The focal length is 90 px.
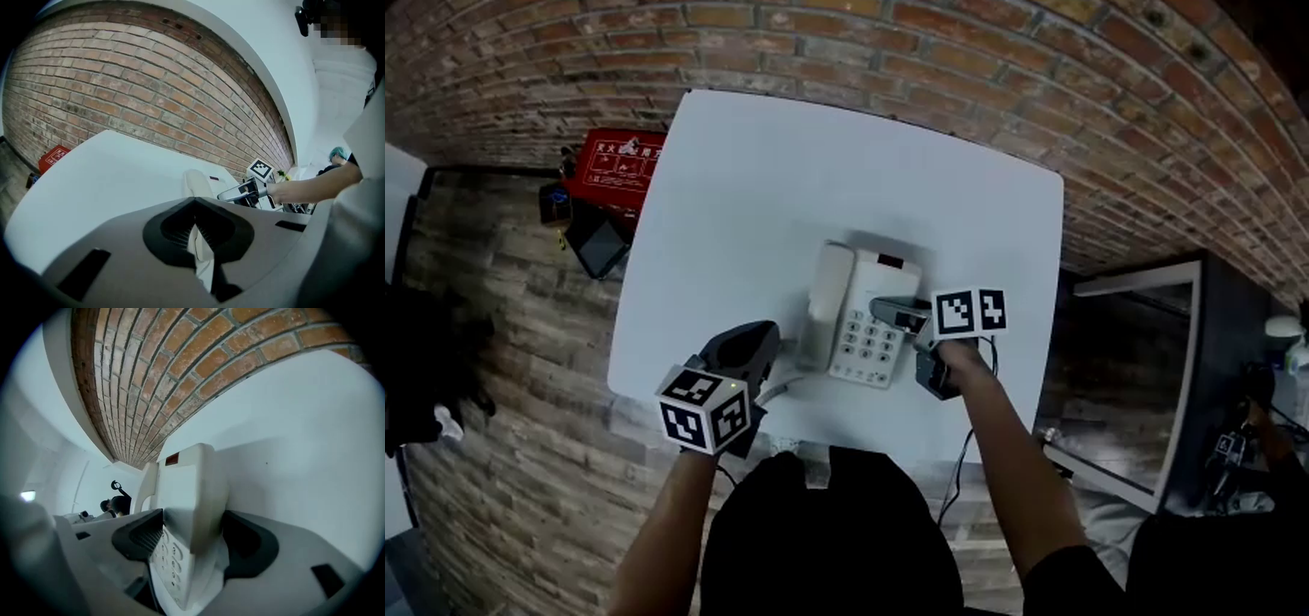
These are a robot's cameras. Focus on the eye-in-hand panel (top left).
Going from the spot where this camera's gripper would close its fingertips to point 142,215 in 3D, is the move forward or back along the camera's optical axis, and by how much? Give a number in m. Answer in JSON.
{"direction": "back", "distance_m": 0.047}

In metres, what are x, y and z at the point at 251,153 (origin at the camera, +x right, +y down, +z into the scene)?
(0.520, 0.003, 0.725)

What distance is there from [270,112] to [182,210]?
3.002 ft

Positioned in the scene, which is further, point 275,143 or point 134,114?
point 275,143

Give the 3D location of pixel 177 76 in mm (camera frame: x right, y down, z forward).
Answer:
(-67, -351, 336)

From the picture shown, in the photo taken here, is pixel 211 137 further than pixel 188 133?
Yes

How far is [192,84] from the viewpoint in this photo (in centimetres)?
37.0

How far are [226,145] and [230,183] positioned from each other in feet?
0.845

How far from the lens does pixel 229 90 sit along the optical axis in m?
0.429

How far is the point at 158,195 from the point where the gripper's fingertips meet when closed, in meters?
0.166

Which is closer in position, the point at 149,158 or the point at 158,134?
the point at 149,158

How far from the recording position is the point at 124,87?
29.0 centimetres

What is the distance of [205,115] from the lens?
0.461 metres

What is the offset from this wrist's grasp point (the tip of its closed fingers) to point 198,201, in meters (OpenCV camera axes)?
(-0.002, 0.001, -0.014)

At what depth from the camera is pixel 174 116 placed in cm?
42.1

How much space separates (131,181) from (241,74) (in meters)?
0.727

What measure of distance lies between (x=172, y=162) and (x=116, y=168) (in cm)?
22.4

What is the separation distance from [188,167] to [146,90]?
40.6cm

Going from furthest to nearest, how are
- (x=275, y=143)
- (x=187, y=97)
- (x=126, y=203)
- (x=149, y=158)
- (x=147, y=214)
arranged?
(x=275, y=143) → (x=187, y=97) → (x=149, y=158) → (x=126, y=203) → (x=147, y=214)

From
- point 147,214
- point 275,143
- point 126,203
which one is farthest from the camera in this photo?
point 275,143

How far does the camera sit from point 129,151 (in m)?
0.306

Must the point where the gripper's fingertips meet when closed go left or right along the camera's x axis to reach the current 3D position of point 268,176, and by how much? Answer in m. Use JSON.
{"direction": "right", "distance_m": 0.192}

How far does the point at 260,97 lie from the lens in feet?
1.630

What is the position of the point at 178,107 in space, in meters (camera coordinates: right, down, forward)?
(-0.065, -0.219, 0.407)

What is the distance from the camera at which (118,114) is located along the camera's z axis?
0.330m

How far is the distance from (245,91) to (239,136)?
30.3cm

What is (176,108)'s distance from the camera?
15.97 inches
